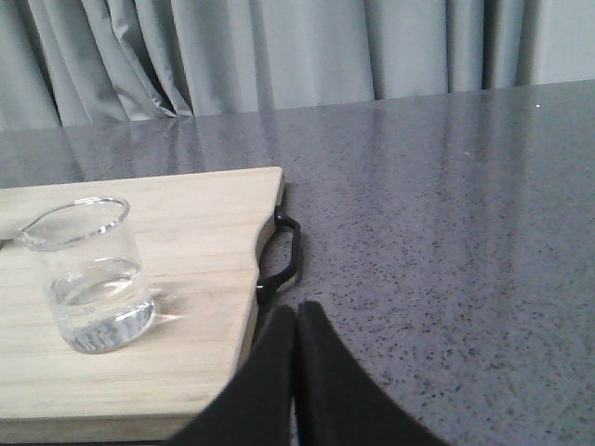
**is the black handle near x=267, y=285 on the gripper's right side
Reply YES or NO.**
NO.

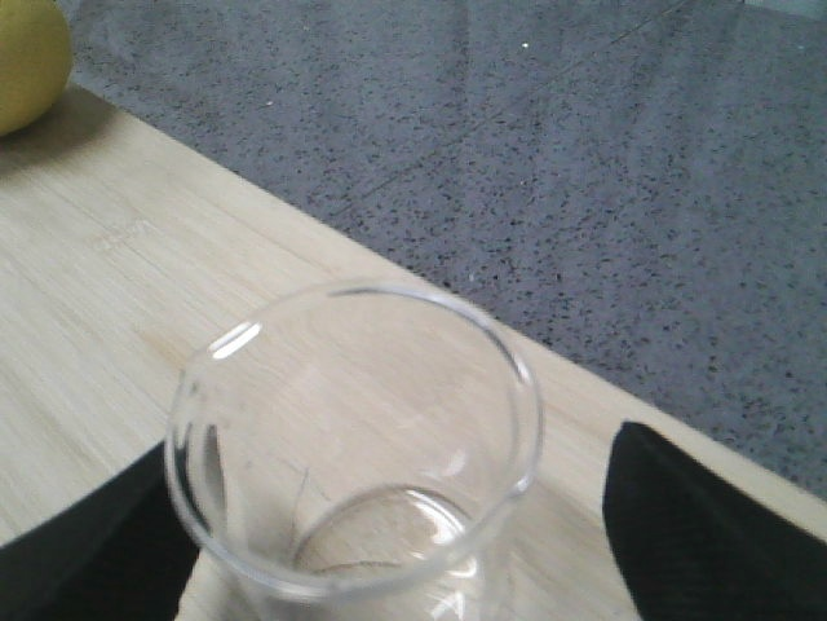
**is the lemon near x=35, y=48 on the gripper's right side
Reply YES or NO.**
NO.

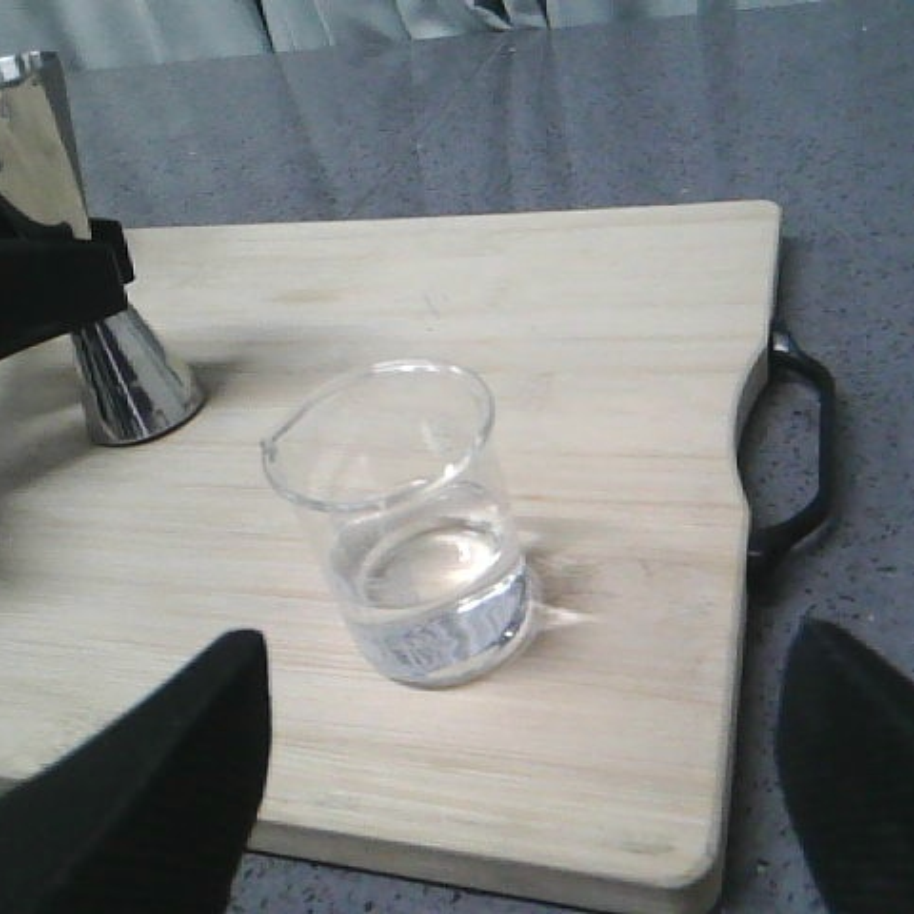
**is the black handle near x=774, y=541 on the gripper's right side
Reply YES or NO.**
YES.

